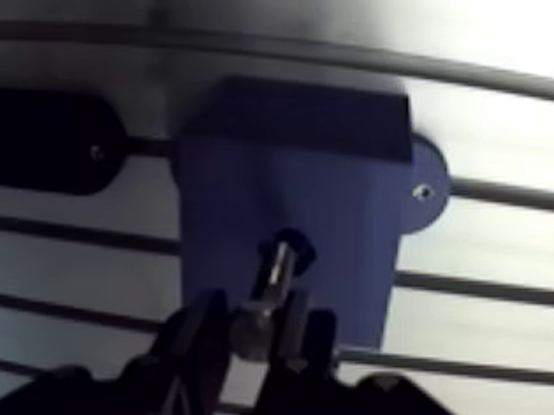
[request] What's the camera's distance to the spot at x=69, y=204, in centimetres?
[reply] ~31.6 centimetres.
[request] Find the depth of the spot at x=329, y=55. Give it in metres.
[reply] ~0.269 metres.
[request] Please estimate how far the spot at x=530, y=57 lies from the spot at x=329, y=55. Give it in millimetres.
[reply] ~81 millimetres.
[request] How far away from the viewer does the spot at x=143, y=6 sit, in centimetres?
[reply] ~26.6 centimetres.
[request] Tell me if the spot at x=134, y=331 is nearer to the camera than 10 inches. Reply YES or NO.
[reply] NO.
